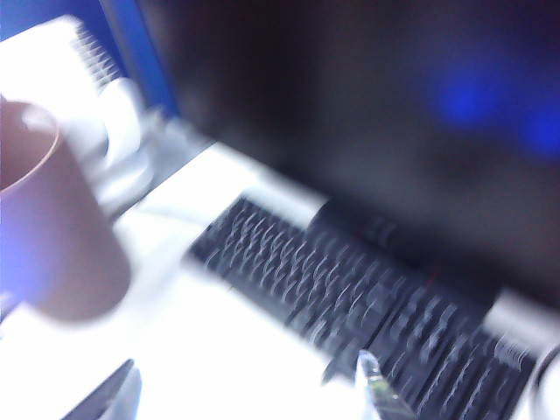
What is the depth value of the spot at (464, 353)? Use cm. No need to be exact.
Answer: 45
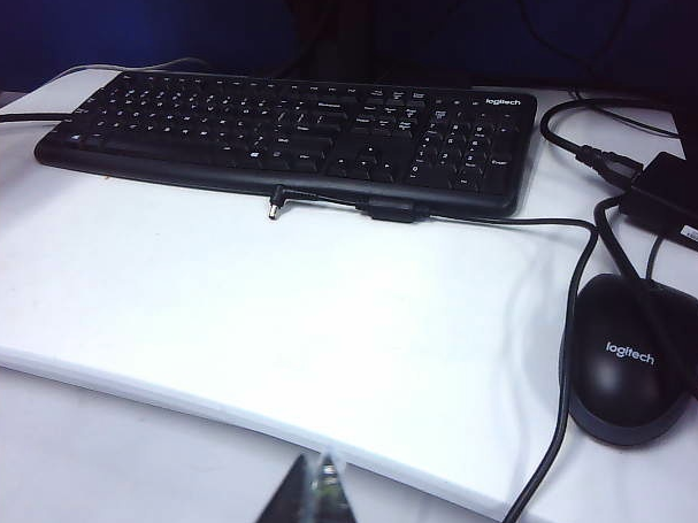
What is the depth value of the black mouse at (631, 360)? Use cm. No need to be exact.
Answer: 23
